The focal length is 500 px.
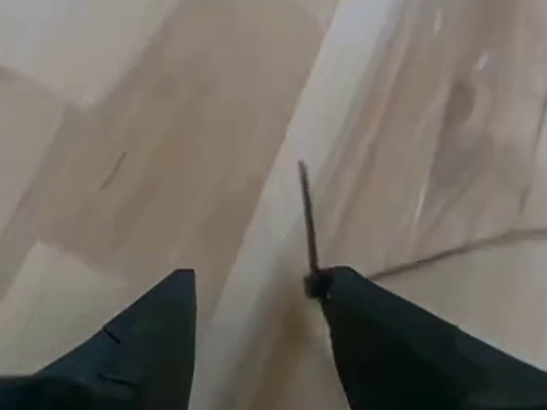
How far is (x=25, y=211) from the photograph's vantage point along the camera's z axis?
0.356 ft

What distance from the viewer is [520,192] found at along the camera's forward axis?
0.160m

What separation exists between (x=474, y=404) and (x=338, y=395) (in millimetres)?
63

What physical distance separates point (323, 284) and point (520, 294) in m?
0.060

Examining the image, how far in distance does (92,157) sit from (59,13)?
4.4 centimetres

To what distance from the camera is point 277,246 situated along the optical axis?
0.417 feet

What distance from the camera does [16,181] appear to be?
11.0 centimetres

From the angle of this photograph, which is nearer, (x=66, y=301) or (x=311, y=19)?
(x=66, y=301)

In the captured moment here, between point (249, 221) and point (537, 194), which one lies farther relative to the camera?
point (537, 194)

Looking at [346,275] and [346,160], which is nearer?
[346,275]

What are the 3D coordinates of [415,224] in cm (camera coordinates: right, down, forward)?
(3.9, 0.5, 14.3)

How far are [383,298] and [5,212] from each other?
0.083 metres

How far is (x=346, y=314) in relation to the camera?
3.79 inches

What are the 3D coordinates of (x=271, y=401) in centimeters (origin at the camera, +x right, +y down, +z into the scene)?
(-0.1, 4.4, 11.4)

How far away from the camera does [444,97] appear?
0.164m

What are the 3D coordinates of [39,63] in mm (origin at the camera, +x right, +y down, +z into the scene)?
(-60, -36, 121)

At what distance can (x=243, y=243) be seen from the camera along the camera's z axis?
0.124 metres

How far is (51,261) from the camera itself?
0.351 ft

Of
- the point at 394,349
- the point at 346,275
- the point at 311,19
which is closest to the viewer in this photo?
the point at 394,349

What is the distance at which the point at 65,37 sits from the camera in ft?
0.414

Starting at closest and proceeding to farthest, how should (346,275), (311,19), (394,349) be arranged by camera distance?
1. (394,349)
2. (346,275)
3. (311,19)

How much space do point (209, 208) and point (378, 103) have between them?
0.064 meters

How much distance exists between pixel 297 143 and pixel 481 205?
5.8 centimetres
